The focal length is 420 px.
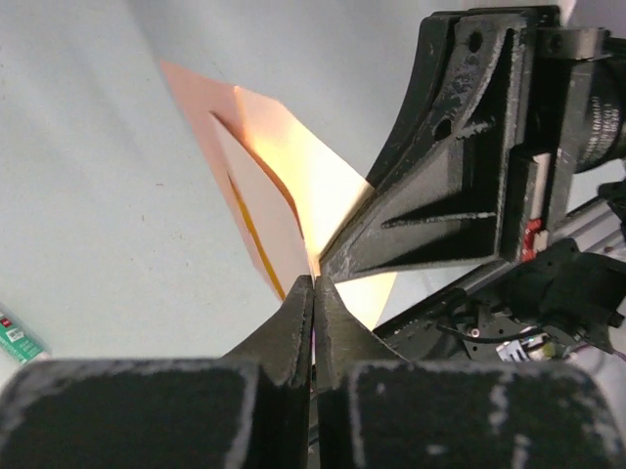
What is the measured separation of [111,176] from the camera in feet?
1.372

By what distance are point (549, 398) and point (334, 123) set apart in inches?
18.11

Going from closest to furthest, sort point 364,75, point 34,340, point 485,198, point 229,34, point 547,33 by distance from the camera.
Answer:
point 547,33 < point 485,198 < point 34,340 < point 229,34 < point 364,75

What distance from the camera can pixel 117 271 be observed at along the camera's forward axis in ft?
1.370

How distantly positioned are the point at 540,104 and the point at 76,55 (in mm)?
427

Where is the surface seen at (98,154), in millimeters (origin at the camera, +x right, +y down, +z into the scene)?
(-211, -79, 416)

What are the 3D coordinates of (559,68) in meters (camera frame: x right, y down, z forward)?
(0.090, -0.060, 0.150)

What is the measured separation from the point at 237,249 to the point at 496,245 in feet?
1.003

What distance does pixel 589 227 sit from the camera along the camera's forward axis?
54.4 cm

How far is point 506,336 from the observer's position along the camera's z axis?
49.7 centimetres

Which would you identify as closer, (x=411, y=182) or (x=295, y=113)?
(x=411, y=182)

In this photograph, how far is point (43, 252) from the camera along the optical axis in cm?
40.3

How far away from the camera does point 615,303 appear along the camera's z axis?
14.39 inches

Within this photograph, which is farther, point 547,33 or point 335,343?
point 547,33

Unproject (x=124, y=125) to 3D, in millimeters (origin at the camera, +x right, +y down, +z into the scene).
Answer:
(-188, -109, 422)

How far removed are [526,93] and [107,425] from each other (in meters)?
0.174

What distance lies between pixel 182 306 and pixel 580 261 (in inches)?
15.78

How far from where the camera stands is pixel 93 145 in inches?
16.35

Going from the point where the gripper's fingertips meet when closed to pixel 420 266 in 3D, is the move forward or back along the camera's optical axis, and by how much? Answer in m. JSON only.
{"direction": "forward", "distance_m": 0.044}

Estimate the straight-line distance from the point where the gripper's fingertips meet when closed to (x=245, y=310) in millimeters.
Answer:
310

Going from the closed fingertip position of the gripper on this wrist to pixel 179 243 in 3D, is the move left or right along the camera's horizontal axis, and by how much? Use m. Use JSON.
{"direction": "left", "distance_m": 0.137}

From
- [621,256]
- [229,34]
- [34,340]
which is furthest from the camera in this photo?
[621,256]

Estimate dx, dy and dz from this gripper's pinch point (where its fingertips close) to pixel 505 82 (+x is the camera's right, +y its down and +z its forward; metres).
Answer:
(0.070, -0.075, 0.004)

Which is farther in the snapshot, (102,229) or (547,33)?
(102,229)

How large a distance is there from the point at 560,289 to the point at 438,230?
286mm

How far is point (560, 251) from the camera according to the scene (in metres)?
0.514

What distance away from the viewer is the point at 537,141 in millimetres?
167
